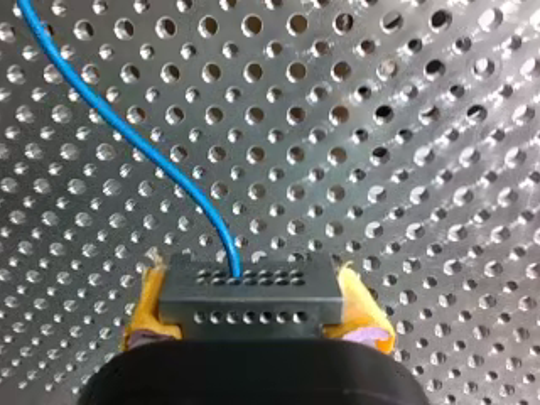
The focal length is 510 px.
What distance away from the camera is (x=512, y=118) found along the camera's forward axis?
0.792 feet

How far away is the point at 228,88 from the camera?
25.1 centimetres

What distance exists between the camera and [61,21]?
247 millimetres

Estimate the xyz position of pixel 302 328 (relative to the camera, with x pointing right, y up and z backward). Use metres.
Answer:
(0.008, -0.029, -0.117)

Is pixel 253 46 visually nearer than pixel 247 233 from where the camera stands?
Yes

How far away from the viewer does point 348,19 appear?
234 millimetres

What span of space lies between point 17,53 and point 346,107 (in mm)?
169

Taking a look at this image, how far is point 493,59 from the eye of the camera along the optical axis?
23.2cm

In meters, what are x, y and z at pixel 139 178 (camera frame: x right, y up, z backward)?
(-0.072, 0.014, -0.278)

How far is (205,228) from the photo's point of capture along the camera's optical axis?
0.287m

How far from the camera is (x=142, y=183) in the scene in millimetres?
280

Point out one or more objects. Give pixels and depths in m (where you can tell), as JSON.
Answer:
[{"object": "dark connector", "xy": [250, 282], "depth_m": 0.122}, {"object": "blue cable", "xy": [135, 140]}]

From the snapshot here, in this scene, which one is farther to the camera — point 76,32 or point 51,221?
point 51,221

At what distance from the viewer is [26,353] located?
0.351 m

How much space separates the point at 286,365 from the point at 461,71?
7.55 inches

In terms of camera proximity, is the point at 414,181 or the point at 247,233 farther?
the point at 247,233

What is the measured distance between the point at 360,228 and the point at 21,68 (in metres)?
0.197

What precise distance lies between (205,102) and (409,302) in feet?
0.519
